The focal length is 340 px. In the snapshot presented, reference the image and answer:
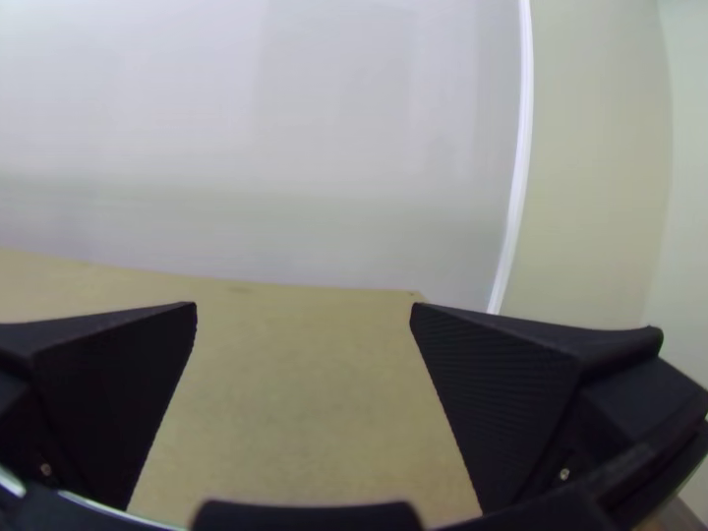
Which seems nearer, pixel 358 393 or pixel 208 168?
pixel 358 393

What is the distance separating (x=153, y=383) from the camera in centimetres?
7.0

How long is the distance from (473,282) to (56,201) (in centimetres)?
94.4

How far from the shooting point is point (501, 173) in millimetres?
681

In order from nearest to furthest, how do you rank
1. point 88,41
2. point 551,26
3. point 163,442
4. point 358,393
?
point 163,442
point 358,393
point 88,41
point 551,26

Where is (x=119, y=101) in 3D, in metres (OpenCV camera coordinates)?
(-0.438, -0.302, 0.468)

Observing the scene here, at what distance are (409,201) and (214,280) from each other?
39.3 cm

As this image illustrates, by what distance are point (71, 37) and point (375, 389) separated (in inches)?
32.89

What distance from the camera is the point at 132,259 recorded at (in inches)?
22.35

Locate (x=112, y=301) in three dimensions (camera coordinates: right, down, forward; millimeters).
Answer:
(-324, 59, 374)

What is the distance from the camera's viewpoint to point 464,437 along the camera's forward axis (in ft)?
0.258

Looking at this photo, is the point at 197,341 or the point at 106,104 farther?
the point at 106,104

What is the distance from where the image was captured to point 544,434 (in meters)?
0.051

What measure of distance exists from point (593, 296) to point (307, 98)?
2.504 feet

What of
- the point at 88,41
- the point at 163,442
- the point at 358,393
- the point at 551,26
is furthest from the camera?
the point at 551,26

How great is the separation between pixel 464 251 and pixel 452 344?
67.2 cm

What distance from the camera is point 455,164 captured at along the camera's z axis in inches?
25.60

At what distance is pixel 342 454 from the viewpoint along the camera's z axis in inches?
9.20

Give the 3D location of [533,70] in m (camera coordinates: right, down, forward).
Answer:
(0.427, -0.419, 0.594)

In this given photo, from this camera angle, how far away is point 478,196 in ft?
2.246

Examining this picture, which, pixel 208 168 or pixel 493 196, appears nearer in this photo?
pixel 208 168

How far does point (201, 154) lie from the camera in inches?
21.26

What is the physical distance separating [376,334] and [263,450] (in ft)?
0.782
